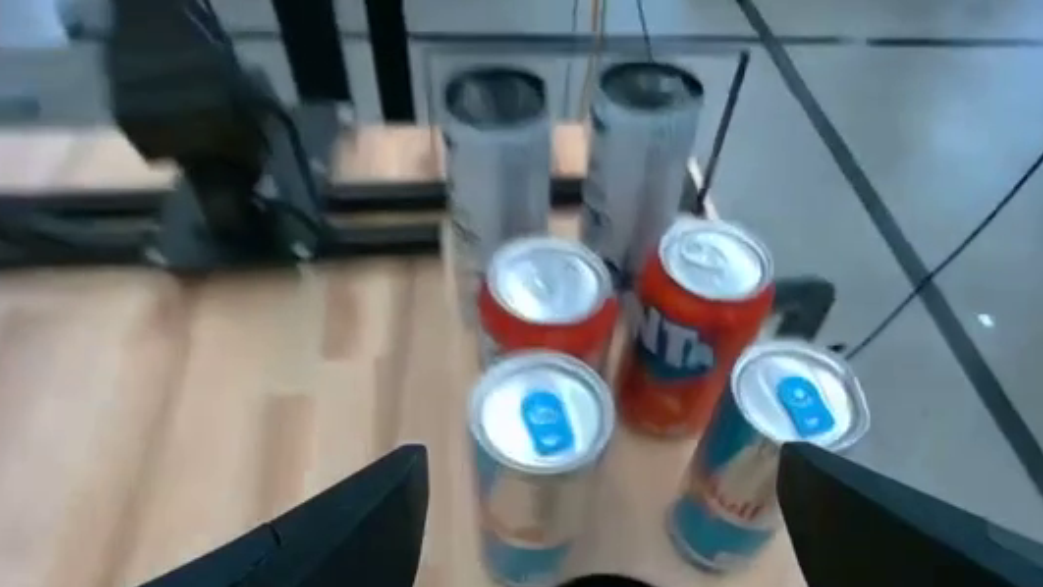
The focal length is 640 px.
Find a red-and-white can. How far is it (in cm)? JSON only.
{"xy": [545, 295], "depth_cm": 28.1}
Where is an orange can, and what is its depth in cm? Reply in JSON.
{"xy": [706, 277], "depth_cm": 29.4}
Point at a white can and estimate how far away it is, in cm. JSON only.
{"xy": [497, 120], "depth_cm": 30.4}
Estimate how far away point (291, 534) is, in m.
0.07
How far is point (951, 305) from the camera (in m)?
1.74
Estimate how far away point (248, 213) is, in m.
0.48
